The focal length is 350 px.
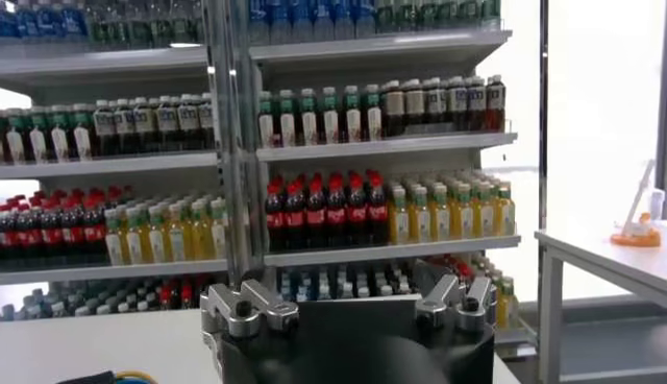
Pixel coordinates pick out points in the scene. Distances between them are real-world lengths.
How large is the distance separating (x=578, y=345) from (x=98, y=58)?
2.30 m

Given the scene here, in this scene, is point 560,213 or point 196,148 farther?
point 560,213

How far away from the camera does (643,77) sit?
5.341ft

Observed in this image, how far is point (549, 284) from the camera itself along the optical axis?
100.1 cm

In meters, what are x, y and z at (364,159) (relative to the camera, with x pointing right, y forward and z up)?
(0.113, 1.453, 0.155)

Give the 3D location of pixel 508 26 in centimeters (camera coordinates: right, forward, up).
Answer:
(72.6, 145.6, 71.9)

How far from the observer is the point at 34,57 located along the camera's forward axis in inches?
45.64

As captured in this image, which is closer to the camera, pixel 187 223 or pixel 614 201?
pixel 187 223

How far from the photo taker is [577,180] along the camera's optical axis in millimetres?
1645

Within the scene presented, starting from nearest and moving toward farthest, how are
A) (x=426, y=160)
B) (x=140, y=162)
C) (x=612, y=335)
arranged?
1. (x=140, y=162)
2. (x=426, y=160)
3. (x=612, y=335)

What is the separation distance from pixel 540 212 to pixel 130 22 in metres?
1.47

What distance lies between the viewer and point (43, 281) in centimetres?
115.1

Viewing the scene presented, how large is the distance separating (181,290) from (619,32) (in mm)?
2167

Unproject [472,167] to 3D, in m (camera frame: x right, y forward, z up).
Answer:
(0.588, 1.499, 0.124)

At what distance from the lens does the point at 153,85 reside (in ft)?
4.51

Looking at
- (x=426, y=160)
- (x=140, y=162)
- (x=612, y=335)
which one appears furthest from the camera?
(x=612, y=335)

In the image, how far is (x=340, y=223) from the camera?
3.828 feet

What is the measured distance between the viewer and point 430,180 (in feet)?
4.30

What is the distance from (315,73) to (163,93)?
0.62 metres

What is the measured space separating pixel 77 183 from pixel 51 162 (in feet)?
1.01

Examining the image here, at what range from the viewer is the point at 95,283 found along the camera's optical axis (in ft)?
4.50

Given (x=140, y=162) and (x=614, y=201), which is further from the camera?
(x=614, y=201)

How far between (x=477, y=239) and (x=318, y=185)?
56.9 centimetres
